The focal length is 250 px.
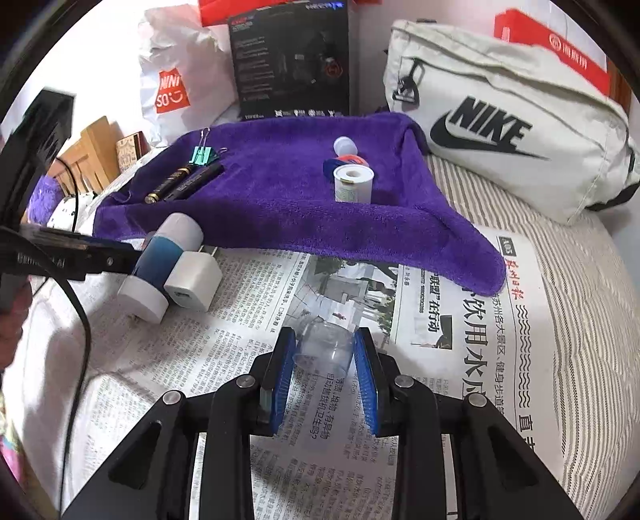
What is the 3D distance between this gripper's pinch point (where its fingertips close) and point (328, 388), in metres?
0.027

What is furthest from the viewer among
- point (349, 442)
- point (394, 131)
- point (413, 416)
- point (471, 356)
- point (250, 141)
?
point (250, 141)

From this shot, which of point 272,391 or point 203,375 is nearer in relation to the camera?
point 272,391

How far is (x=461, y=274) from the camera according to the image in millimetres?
139

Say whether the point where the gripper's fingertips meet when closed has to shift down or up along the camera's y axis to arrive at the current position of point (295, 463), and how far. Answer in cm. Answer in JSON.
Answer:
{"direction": "down", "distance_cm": 4.7}

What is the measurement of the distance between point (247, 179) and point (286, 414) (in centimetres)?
22.1

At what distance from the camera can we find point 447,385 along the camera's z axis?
0.346ft

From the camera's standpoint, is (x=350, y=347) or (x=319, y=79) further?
(x=319, y=79)

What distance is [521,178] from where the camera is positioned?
19.5cm

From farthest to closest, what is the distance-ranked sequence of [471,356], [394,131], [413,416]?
[394,131] → [471,356] → [413,416]

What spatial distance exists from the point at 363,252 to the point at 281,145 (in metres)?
0.221

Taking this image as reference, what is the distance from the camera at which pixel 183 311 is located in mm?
142

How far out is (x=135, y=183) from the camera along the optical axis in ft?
0.742

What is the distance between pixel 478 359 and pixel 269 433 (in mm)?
113

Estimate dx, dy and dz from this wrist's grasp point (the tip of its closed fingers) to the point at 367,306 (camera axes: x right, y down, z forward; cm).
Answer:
(2.4, -1.7, 1.2)

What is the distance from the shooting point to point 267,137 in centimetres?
29.5

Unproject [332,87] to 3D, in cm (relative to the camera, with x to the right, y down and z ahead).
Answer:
(1.1, -29.8, 31.5)

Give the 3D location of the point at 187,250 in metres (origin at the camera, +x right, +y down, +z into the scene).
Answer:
(-0.093, -0.015, 0.148)

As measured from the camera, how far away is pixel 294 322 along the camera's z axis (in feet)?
0.449

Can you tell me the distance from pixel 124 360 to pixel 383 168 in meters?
0.282

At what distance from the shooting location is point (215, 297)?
14.9 cm

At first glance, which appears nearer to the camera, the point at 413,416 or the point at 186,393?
the point at 413,416

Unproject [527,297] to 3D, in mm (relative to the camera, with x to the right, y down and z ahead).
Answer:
(140, 17, 127)

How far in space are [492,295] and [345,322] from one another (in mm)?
98

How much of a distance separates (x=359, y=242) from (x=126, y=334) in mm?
175

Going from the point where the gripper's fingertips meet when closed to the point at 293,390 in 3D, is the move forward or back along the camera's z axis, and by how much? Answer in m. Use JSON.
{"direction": "back", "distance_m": 0.019}

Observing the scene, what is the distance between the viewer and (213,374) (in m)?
0.115
